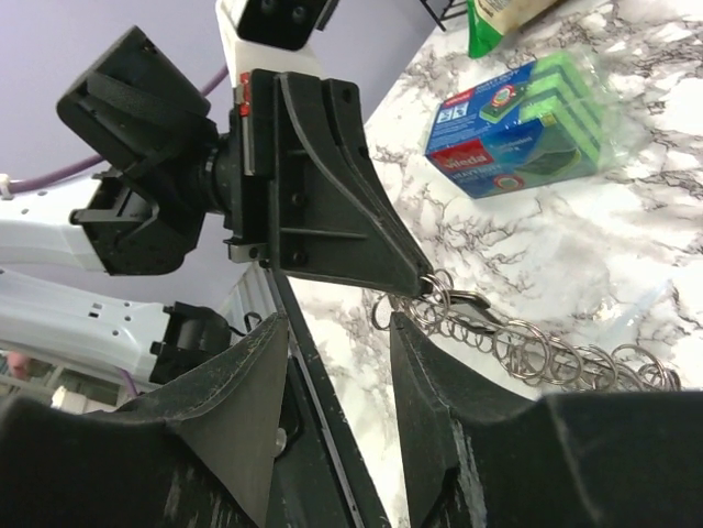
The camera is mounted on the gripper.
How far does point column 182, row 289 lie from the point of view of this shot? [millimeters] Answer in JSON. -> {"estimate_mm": 749}
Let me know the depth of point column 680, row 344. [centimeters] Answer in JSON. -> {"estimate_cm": 23.2}
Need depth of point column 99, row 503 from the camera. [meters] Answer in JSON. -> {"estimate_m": 0.047}
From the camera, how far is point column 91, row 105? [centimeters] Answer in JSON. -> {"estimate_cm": 24.1}
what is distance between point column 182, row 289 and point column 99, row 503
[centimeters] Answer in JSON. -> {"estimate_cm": 75.2}
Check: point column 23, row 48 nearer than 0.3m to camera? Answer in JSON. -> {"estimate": false}
